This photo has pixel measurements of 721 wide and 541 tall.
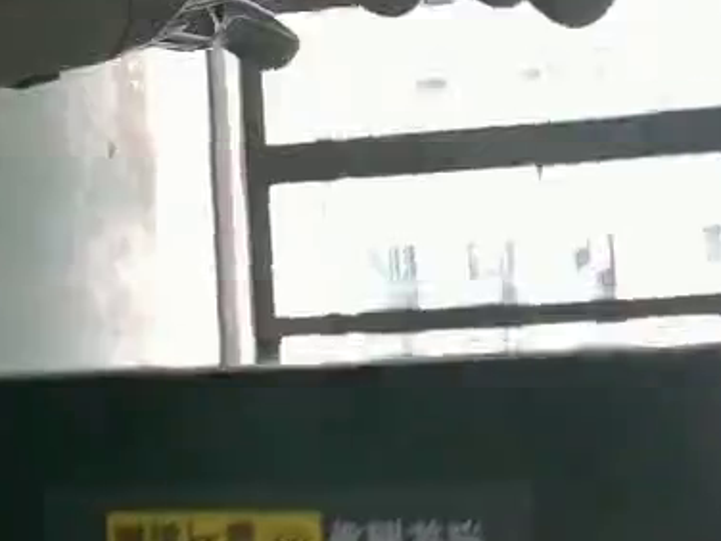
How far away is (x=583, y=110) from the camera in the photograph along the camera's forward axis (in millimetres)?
2250

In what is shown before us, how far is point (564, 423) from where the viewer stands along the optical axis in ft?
1.081

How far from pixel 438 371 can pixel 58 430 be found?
0.176 meters

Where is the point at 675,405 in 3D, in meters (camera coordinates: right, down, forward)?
(0.124, 0.053, 0.319)

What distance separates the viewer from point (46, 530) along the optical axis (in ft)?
1.263

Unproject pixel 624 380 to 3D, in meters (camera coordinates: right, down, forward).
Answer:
(0.105, 0.044, 0.324)

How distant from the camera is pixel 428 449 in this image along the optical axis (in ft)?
1.124

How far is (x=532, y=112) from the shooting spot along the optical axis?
7.452 ft

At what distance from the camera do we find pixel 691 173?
223.6 centimetres

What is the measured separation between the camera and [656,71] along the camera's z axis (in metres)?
2.216

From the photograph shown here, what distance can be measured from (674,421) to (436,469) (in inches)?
3.81

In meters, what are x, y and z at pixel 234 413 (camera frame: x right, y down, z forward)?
(-0.054, 0.061, 0.364)

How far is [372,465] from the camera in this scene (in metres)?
0.348

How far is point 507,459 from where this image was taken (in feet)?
1.099
